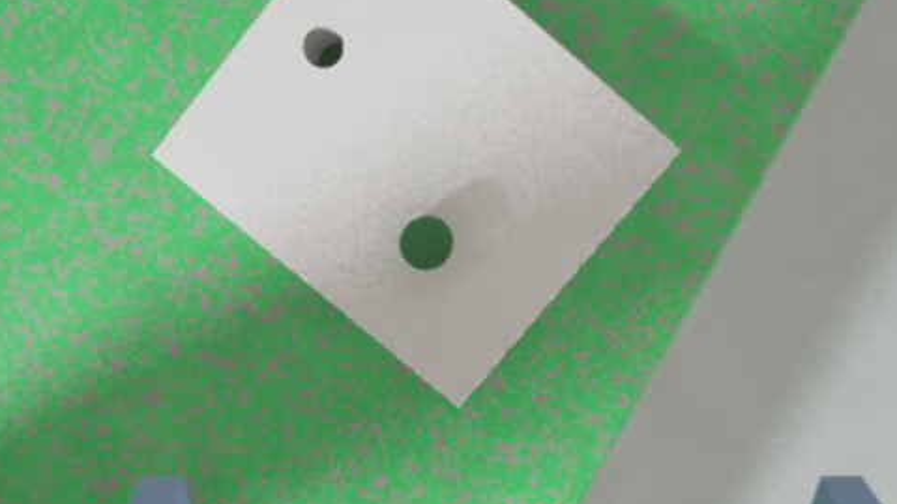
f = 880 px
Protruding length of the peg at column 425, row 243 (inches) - 0.7 inches
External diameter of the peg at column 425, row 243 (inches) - 0.6 inches
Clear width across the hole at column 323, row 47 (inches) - 0.5 inches
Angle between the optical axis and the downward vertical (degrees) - 4 deg
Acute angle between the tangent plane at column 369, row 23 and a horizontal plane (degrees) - 0 deg
